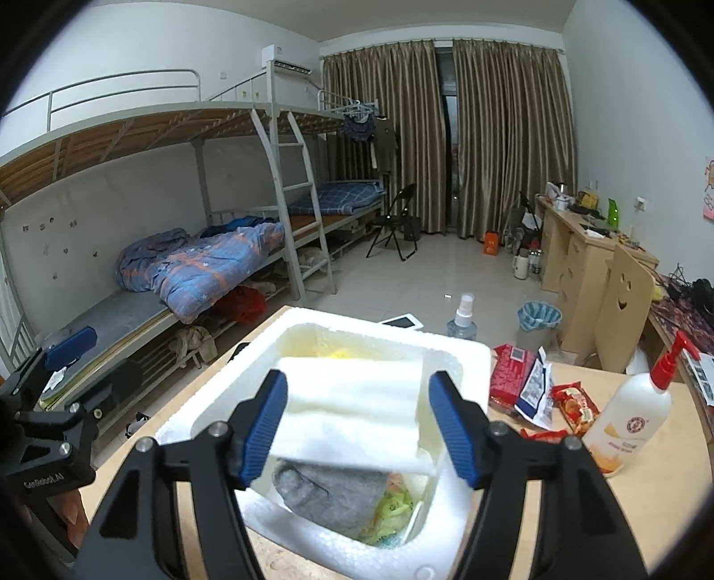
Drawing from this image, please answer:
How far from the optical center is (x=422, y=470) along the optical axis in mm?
122

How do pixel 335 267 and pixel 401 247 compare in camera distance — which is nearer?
pixel 335 267

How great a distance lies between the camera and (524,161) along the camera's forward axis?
2487mm

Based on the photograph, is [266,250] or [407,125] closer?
[266,250]

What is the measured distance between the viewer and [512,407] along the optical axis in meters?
0.288

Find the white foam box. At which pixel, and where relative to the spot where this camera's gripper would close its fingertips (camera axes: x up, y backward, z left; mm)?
[464, 361], offset (-3, -48, -73)

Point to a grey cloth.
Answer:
(330, 495)

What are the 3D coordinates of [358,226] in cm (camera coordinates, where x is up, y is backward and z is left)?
(89.7, -311.0, -1.5)

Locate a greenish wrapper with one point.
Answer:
(392, 504)

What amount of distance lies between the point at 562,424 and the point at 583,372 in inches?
5.19

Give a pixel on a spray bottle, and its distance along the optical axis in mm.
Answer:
[461, 321], 332 mm

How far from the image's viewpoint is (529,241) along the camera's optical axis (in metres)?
2.358

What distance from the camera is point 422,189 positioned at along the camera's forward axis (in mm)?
3239

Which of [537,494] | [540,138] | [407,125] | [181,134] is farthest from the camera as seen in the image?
[407,125]

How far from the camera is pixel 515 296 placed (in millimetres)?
1996

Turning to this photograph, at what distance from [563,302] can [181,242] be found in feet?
8.655

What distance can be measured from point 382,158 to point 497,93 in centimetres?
171.9

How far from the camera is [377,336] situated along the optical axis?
0.210m

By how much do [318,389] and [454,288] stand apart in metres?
2.167

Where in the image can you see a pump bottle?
[634, 419]

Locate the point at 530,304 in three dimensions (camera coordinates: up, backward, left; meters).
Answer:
(-0.002, -1.370, -1.011)

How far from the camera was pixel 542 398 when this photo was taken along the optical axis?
0.917 ft
